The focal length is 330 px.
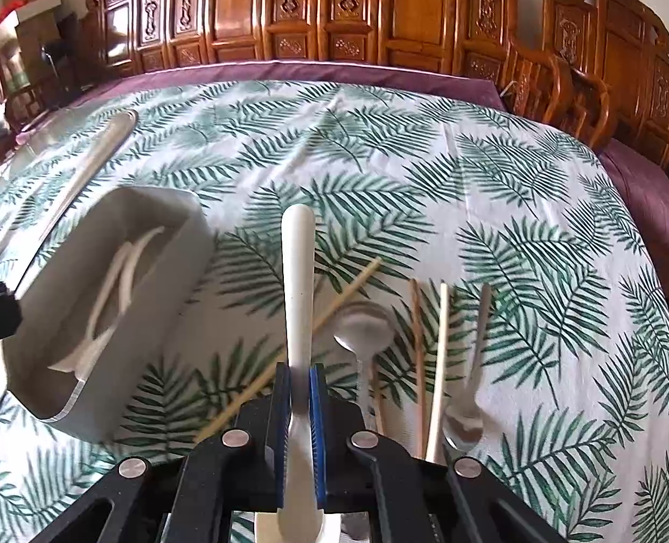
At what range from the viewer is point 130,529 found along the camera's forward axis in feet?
0.133

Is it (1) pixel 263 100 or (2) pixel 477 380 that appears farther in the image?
(1) pixel 263 100

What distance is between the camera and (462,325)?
0.770ft

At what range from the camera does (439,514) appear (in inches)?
2.37

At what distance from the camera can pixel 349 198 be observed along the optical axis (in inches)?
12.81

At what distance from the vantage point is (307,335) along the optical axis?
0.411 feet

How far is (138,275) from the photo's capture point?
241 millimetres

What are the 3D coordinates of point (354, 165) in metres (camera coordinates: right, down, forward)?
(0.024, -0.120, 0.363)

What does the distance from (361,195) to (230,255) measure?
144 millimetres

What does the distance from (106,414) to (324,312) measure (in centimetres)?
17.1

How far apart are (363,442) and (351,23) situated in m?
1.280

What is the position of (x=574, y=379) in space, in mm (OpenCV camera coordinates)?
(194, 80, 203)

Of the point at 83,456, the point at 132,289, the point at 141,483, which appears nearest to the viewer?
the point at 141,483

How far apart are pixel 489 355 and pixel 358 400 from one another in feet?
0.337

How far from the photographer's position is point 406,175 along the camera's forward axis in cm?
35.4

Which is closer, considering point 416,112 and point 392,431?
point 392,431

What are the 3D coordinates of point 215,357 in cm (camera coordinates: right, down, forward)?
(-8.2, 5.9, 21.5)

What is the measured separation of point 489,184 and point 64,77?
1.947 m

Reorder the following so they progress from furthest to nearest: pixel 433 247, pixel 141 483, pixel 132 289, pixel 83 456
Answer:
pixel 433 247 → pixel 132 289 → pixel 83 456 → pixel 141 483

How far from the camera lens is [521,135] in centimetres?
45.4

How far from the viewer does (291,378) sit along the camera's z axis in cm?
12.0

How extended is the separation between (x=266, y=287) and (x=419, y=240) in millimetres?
139

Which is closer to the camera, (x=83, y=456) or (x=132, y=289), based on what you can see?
(x=83, y=456)
